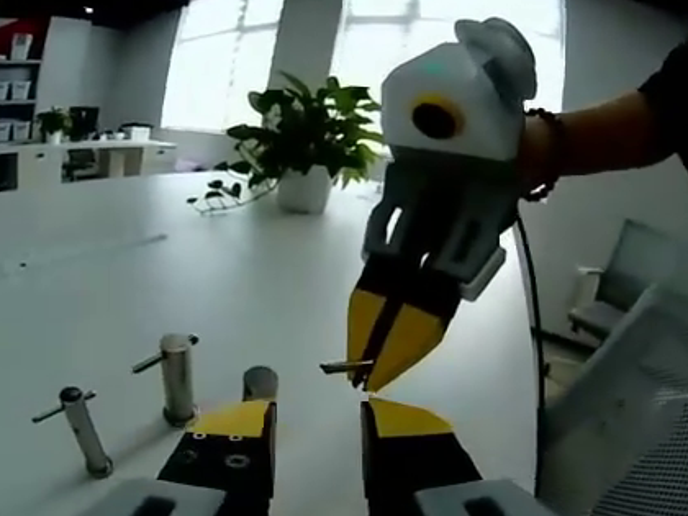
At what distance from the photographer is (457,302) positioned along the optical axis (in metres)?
0.167

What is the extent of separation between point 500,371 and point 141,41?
18.413ft

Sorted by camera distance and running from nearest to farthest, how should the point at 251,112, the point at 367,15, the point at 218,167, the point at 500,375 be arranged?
the point at 500,375, the point at 218,167, the point at 367,15, the point at 251,112

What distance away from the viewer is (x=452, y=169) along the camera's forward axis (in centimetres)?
18.3

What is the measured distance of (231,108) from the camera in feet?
10.491

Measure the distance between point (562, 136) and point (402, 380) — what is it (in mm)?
248

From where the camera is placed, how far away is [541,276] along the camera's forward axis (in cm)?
211.2

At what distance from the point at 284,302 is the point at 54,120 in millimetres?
3220

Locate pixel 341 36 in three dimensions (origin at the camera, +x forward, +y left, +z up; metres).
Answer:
(2.480, -0.020, 1.846)

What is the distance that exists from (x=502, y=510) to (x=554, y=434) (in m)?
0.281

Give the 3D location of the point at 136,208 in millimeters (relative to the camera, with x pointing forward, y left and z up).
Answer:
(658, 452, 107)

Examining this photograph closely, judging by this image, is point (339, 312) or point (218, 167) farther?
point (218, 167)

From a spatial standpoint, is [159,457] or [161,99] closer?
[159,457]

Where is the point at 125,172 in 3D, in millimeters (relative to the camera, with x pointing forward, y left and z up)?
(2882, 2164, 851)

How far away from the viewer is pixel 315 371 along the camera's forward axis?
295 mm

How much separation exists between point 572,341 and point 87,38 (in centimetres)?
674.9

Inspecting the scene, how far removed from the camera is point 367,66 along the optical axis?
247.4 centimetres

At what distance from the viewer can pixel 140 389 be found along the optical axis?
216 mm

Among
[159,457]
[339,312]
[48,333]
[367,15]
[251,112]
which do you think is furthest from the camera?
[251,112]

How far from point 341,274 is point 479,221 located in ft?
1.203

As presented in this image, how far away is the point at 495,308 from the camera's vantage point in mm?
509

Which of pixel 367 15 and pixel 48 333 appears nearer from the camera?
pixel 48 333

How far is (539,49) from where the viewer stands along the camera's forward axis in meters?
1.860
